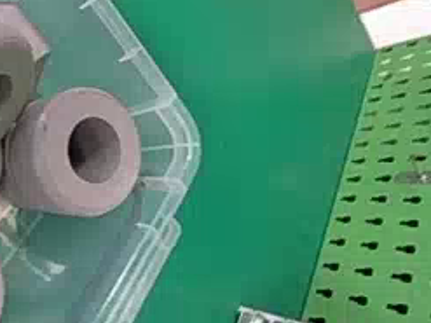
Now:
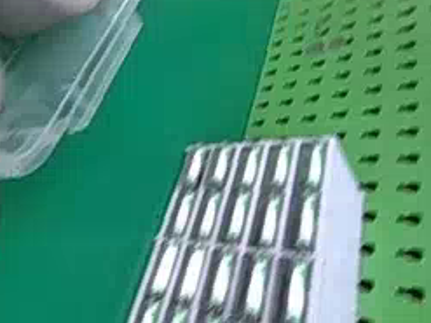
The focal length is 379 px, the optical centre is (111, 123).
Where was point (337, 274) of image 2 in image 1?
out of view
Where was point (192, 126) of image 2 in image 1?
[247, 279]
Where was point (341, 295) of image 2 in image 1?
out of view
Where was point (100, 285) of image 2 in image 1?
out of view
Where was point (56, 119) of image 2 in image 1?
out of view
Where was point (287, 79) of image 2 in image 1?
[370, 215]
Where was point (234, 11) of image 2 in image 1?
[306, 127]
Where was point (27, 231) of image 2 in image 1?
out of view
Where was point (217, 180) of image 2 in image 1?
out of view
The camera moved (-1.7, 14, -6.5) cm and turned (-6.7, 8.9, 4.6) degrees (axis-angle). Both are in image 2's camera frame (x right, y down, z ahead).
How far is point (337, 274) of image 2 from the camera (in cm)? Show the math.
Match in image 1: out of view, so can't triangulate
Estimated depth ≈ 43.2 cm
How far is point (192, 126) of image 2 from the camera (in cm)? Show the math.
Match in image 1: (247, 279)
Lens distortion: small
With the camera's turn undone = (247, 279) rotated by (6.7, -8.9, -4.6) degrees = (189, 216)
Disparity in y = 216 − 126 = 90 px
Pixels from centre = 216 − 123 = 93 px
Depth = (focal length × move down − pixels from centre × move ahead) ÷ disparity = (379 × 14 − 93 × (-6.5)) ÷ 90 = (5306 − (-604.5)) ÷ 90 = 5910.5 ÷ 90 = 65.7 cm
